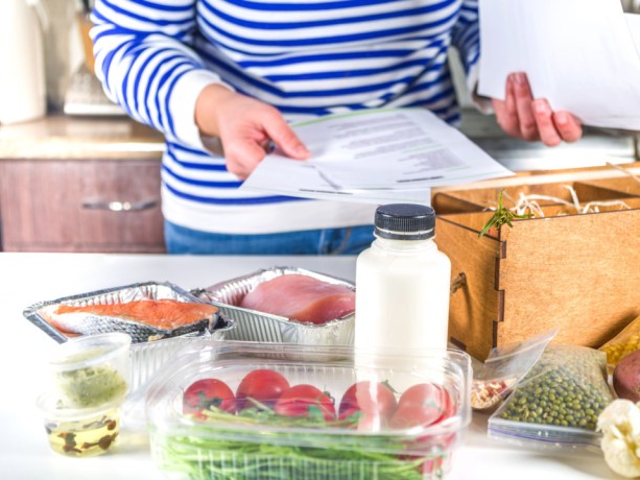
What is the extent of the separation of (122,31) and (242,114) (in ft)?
1.09

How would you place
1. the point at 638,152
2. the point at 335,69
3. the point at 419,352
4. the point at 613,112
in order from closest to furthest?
the point at 419,352 < the point at 613,112 < the point at 335,69 < the point at 638,152

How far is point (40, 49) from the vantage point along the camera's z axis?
92.1 inches

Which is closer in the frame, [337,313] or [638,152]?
[337,313]

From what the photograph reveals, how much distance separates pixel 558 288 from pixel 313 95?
2.06 feet

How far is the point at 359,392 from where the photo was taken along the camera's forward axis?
2.15 ft

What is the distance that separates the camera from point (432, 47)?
138cm

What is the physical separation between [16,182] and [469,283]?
1576mm

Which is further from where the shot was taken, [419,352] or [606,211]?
[606,211]

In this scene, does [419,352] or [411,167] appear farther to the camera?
[411,167]

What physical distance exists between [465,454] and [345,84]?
78cm

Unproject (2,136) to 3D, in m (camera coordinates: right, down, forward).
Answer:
(-0.81, -0.26, 2.11)

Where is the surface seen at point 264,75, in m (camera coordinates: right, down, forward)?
(-0.09, -0.27, 1.33)

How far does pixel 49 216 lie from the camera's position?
2160mm

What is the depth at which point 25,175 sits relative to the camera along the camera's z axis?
83.5 inches

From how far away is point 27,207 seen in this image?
7.04ft

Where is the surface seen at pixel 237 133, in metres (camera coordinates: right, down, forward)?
(-0.11, -0.14, 1.09)

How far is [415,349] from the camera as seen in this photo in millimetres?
729

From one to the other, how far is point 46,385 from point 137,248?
4.50 ft

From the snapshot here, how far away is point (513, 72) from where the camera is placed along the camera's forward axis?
1.18 m

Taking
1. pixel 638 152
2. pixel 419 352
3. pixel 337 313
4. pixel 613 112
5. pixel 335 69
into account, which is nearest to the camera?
pixel 419 352

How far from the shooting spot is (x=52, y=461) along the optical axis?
0.70 metres

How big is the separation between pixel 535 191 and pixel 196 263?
20.1 inches
